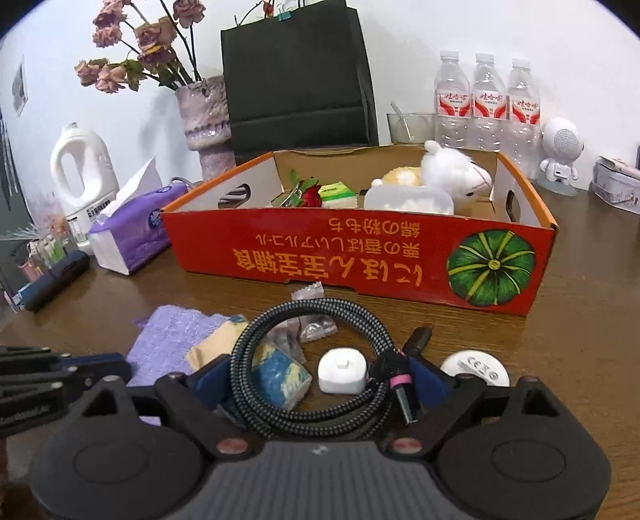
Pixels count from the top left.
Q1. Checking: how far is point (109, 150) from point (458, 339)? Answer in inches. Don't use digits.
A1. Forty-six inches

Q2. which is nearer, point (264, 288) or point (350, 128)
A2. Point (264, 288)

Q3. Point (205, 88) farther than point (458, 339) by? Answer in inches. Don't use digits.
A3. Eleven inches

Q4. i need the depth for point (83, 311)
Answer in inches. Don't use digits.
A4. Eleven inches

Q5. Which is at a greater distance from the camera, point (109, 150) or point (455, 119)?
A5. Point (109, 150)

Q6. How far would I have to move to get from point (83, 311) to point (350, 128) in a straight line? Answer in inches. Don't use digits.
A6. Eighteen inches

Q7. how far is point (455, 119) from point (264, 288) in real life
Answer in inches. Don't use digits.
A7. Sixteen inches

